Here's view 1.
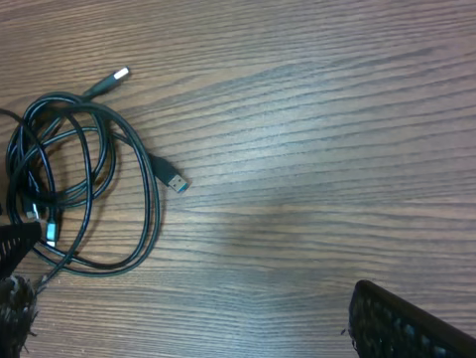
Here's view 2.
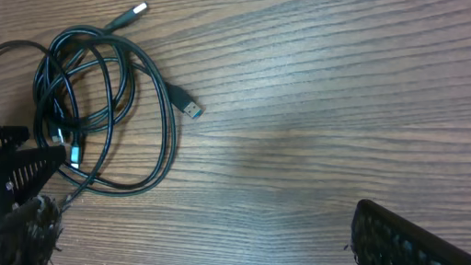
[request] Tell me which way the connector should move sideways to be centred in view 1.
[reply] Right
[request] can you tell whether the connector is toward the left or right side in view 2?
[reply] Left
